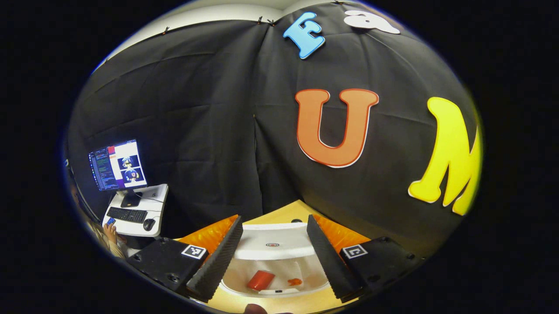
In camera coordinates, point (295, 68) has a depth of 47.2 centimetres.
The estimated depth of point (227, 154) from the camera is 72.2 centimetres.
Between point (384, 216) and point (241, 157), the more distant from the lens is point (241, 157).
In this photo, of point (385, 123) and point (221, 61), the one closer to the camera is point (385, 123).
